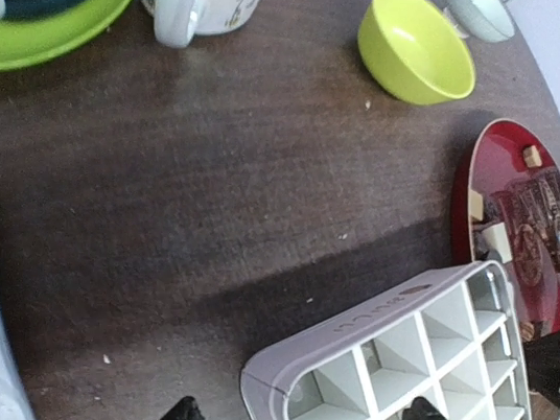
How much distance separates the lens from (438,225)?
0.876ft

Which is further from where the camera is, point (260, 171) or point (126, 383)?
point (260, 171)

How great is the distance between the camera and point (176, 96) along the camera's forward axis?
204mm

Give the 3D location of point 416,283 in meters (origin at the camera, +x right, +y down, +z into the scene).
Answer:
(0.091, 0.049, 0.220)

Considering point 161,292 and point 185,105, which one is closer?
point 161,292

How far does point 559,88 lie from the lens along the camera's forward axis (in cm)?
52.6

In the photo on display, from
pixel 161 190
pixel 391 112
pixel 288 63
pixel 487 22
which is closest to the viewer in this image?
pixel 161 190

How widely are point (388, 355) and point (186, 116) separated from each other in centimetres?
18.7

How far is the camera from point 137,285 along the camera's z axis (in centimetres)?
16.9

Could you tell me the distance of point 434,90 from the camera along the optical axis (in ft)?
0.76

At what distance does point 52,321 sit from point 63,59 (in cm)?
15.4

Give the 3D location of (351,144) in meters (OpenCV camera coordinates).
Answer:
(0.052, -0.048, 0.249)

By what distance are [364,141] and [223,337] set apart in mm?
170

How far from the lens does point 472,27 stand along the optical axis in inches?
13.26

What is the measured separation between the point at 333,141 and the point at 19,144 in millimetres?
202

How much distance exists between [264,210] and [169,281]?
69mm

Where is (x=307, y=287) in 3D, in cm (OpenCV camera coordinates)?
(1.6, 4.7, 20.6)

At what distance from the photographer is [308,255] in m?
0.21

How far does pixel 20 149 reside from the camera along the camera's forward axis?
158 millimetres

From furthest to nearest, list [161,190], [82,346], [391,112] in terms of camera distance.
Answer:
[391,112], [161,190], [82,346]

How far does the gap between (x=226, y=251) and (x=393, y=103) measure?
19.1 cm

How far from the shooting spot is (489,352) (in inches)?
8.16

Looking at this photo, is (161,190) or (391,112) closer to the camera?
(161,190)
